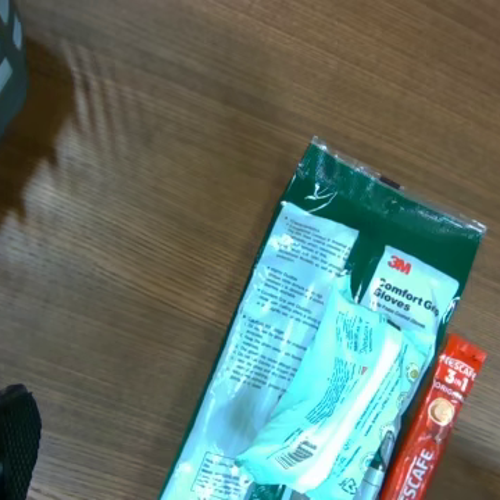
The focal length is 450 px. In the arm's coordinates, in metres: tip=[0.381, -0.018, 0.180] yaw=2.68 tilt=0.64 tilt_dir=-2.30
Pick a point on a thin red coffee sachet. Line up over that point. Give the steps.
Thin red coffee sachet: at (461, 360)
Going straight down, the gripper lands at: (232, 353)
Gap right in the picture ≈ 0.155 m
Gap up in the picture ≈ -0.007 m
Picture right, in the arm's axes = (cos(yaw), sin(yaw)) = (cos(2.68), sin(2.68)) = (-0.895, 0.445)
Picture up, in the arm's axes = (-sin(yaw), cos(yaw)) = (-0.445, -0.895)
Move = gap right * picture right + gap up * picture up = 0.155 * (-0.895, 0.445) + (-0.007) * (-0.445, -0.895) = (-0.136, 0.075) m
Target = tip + move = (0.381, -0.018) + (-0.136, 0.075) = (0.245, 0.057) m
Distance to move = sqrt((-0.136)^2 + 0.075^2) = 0.155 m
Lined up to begin with (within 0.02 m)? 0.155 >= 0.02, so no
